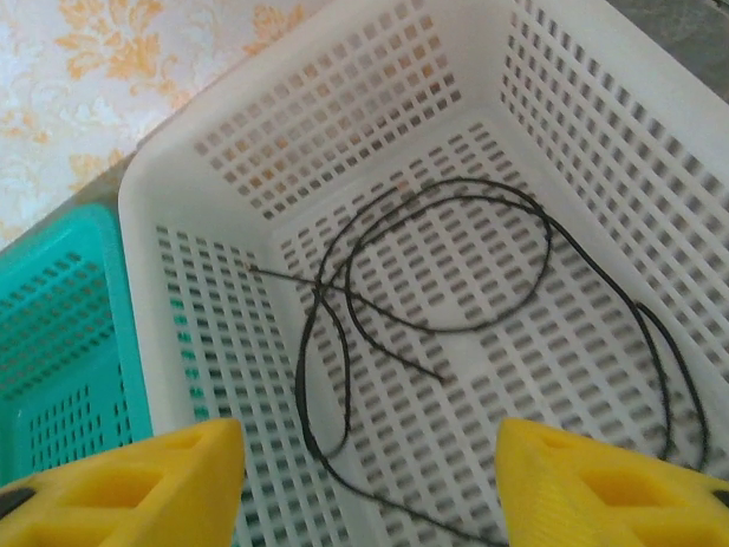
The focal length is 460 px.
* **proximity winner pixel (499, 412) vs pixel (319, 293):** Pixel (499, 412).
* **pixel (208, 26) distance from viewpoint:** 250 mm.
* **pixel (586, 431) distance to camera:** 233 mm.
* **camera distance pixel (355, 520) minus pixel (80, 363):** -120 mm.
